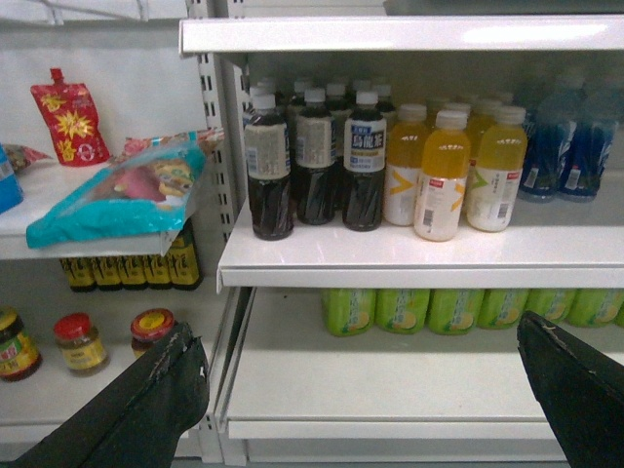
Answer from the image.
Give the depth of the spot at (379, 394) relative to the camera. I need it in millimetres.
Roughly 680mm.
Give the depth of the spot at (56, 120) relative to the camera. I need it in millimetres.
Roughly 739mm.
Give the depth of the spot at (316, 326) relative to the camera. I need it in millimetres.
Roughly 826mm.
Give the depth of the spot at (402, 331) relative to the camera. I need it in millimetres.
Roughly 792mm.
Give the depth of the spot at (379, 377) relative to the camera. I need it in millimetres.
Roughly 708mm.
